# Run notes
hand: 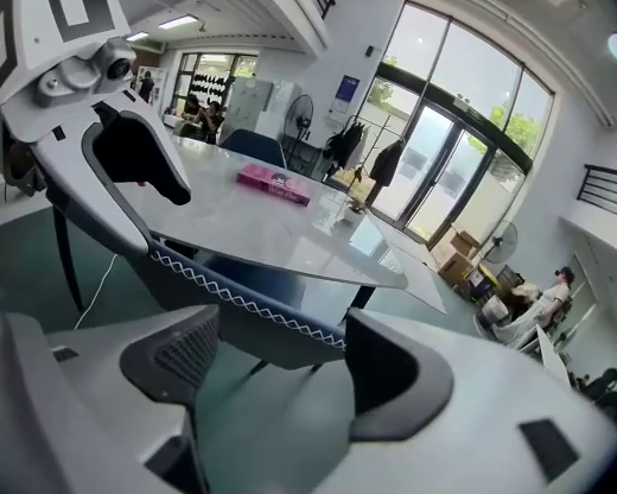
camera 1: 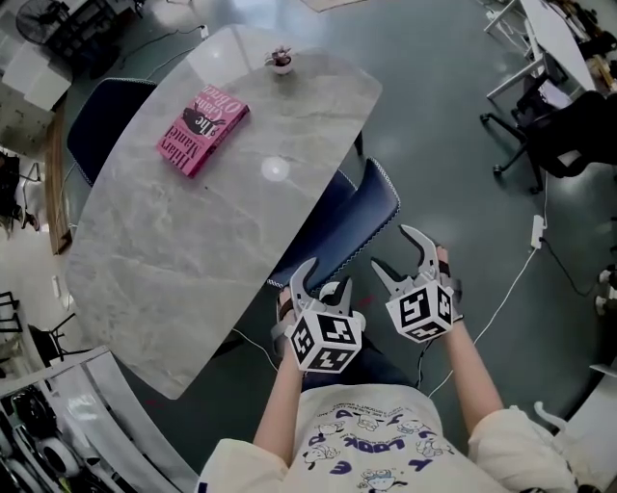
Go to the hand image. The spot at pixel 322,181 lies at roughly 343 cm from the camera.
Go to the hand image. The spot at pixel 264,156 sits 92 cm from the camera.
